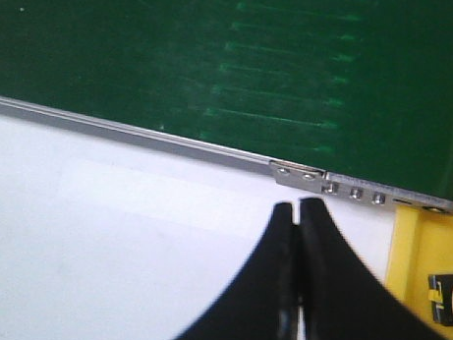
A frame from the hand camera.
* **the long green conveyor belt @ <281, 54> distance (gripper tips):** 202 mm
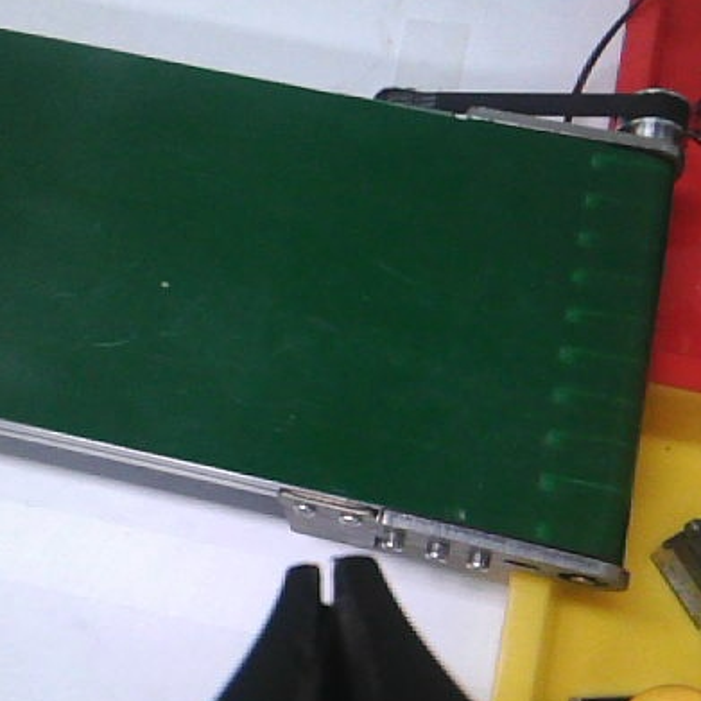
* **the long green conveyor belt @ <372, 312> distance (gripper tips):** 197 mm
